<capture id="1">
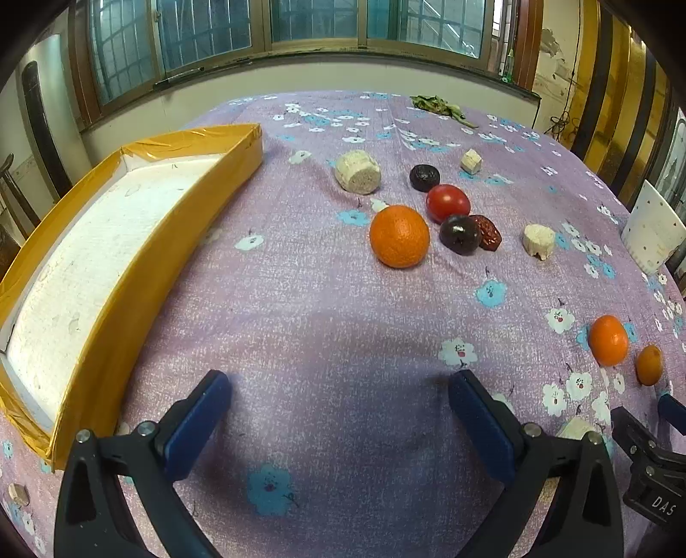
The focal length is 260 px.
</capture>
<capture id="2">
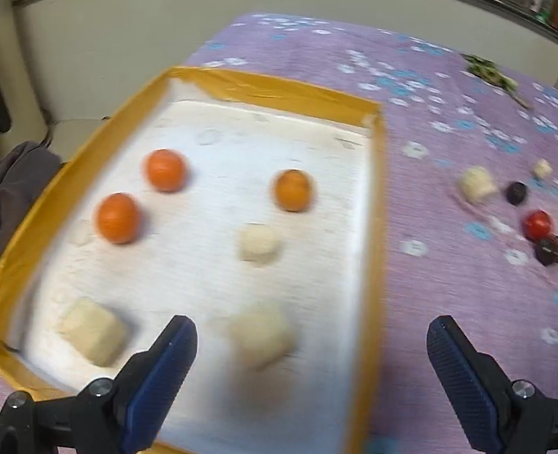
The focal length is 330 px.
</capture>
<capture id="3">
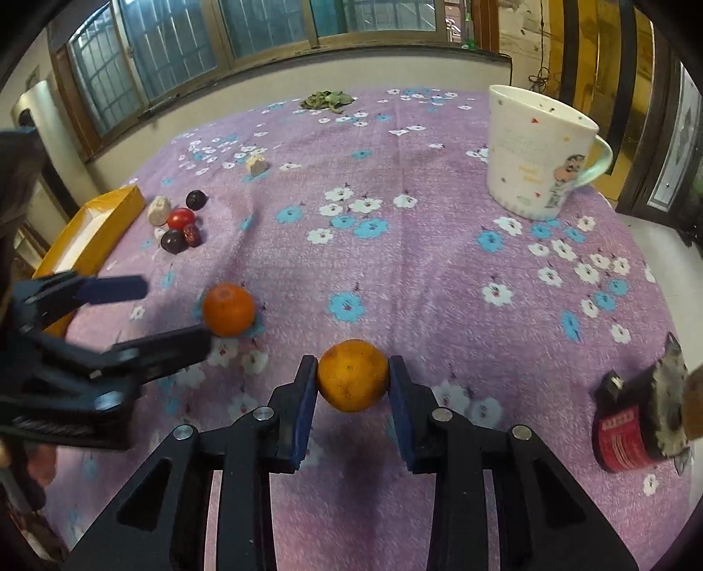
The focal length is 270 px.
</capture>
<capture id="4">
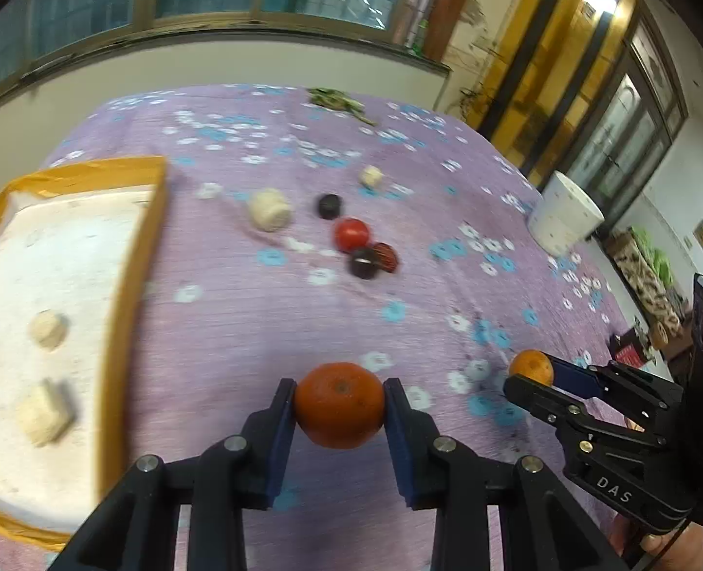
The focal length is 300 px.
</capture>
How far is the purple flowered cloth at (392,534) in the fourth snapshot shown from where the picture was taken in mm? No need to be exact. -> about 128 mm
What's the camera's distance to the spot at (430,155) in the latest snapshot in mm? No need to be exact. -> about 458 mm
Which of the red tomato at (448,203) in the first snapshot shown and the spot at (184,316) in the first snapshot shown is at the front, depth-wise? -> the spot at (184,316) in the first snapshot shown
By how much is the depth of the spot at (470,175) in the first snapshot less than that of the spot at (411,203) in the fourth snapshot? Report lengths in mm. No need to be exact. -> 105 mm
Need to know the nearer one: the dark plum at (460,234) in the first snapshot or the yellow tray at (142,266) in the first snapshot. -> the yellow tray
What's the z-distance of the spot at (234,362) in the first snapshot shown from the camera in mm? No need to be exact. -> about 115 mm
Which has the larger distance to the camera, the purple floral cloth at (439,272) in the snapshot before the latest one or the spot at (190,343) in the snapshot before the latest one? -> the purple floral cloth at (439,272) in the snapshot before the latest one
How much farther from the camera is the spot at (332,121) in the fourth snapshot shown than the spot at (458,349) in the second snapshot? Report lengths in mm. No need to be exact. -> 365 mm
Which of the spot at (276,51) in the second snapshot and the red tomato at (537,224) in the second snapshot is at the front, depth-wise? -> the red tomato at (537,224) in the second snapshot
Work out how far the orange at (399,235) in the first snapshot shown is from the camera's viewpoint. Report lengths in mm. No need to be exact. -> about 132 mm
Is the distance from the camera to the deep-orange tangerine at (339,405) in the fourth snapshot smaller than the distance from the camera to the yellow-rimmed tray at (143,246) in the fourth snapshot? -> yes
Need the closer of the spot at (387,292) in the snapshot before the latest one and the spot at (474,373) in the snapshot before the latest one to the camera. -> the spot at (474,373) in the snapshot before the latest one
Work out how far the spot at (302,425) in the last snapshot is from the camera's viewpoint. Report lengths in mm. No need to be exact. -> about 102 mm
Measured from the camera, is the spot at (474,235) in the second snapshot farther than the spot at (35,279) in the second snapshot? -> yes
